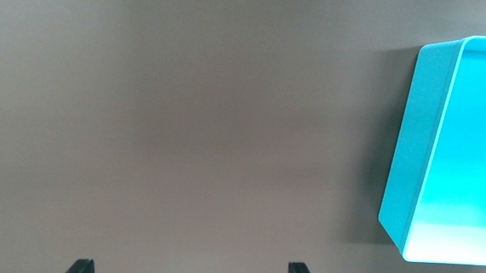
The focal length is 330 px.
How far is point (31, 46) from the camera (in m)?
0.484
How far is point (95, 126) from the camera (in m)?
0.521
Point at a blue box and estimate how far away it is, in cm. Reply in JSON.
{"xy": [431, 215], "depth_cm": 57.7}
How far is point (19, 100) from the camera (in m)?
0.508
